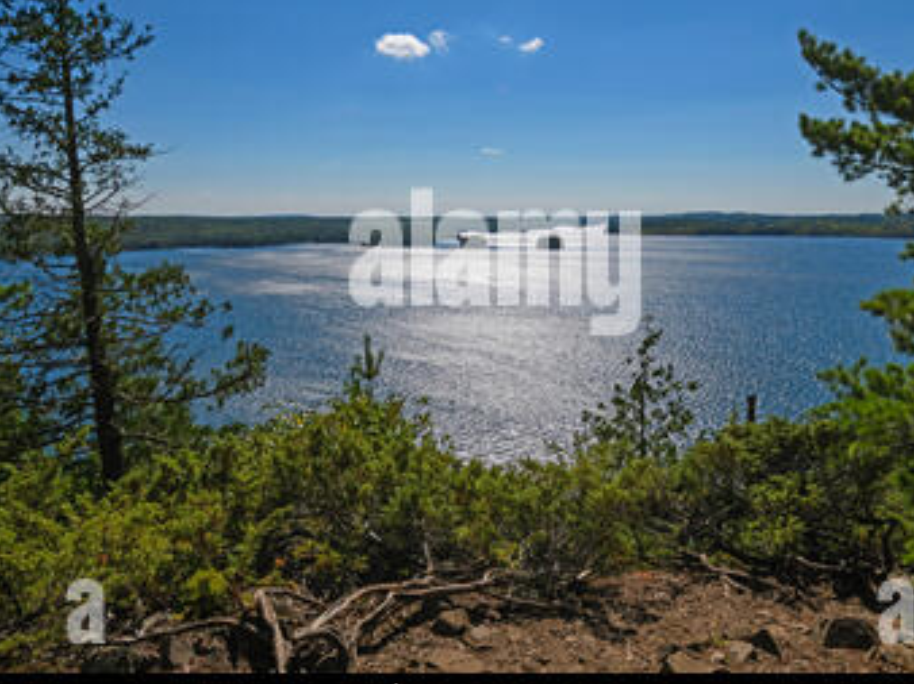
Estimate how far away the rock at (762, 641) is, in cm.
523.0
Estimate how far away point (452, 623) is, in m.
5.32
